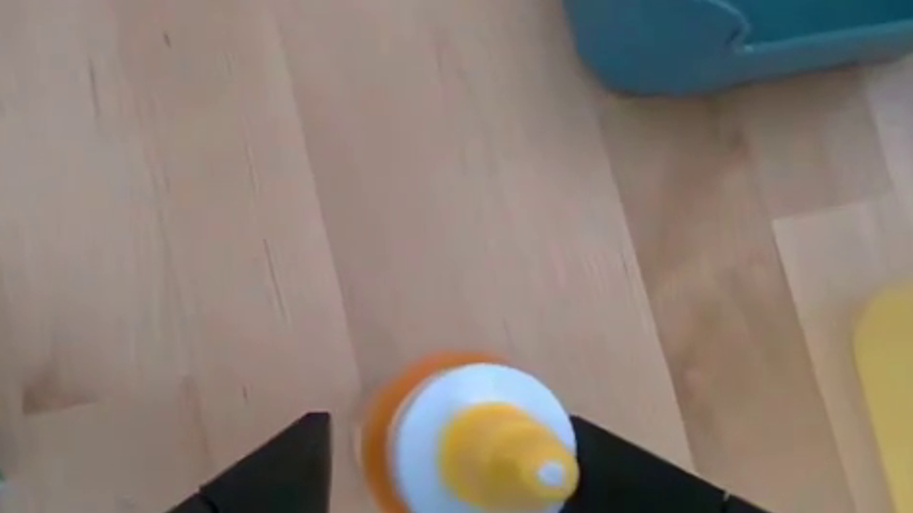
TCP correction for the teal basket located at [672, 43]: right 63 millimeters and up 70 millimeters
forward gap from the fingertips along the approach axis to the teal basket: 83 millimeters
